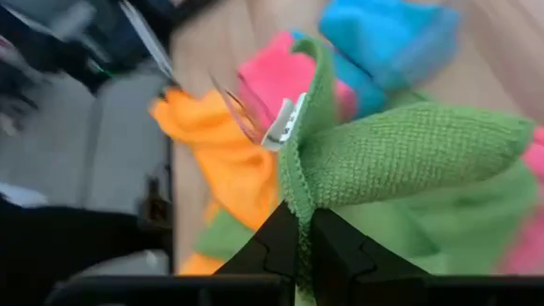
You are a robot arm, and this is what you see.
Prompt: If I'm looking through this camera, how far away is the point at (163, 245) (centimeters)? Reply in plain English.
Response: 46.1cm from the camera.

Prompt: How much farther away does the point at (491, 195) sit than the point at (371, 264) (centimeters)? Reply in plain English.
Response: 17.7cm more distance.

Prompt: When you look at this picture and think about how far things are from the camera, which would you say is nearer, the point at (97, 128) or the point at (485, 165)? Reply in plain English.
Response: That would be the point at (485, 165).

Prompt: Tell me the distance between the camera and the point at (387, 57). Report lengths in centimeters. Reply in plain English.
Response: It's 31.4cm away.

